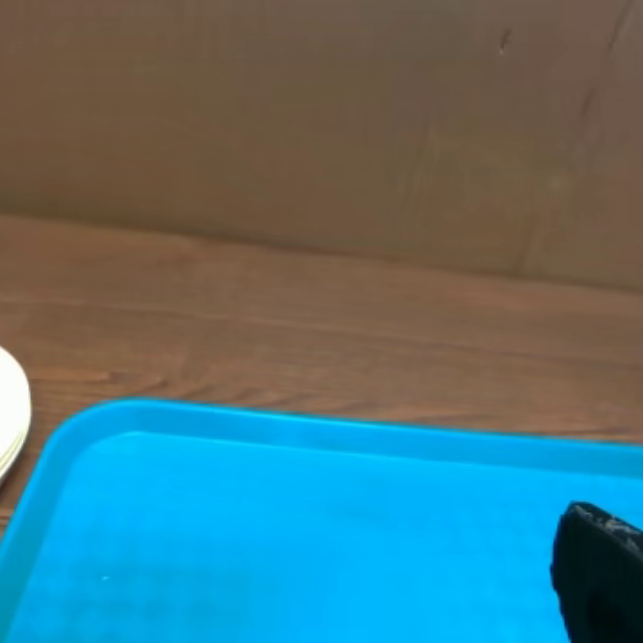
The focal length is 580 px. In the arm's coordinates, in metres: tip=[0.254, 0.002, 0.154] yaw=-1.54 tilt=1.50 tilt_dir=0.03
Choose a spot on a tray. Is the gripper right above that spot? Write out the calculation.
Tray: at (233, 526)
Where the gripper would land: below the image
Gap right in the image ≈ 0.002 m
Gap up in the image ≈ 0.137 m
Image right, in the arm's axes = (cos(yaw), sin(yaw)) = (cos(-1.54), sin(-1.54)) = (0.031, -1.000)
Image up, in the arm's axes = (-sin(yaw), cos(yaw)) = (1.000, 0.031)
Move = gap right × image right + gap up × image up = 0.002 × (0.031, -1.000) + 0.137 × (1.000, 0.031) = (0.137, 0.002) m
Target = tip + move = (0.254, 0.002) + (0.137, 0.002) = (0.391, 0.004) m
Length of the move = √(0.137² + 0.002²) = 0.137 m
Lined up (within 0.02 m)? 0.137 ≥ 0.02, so no
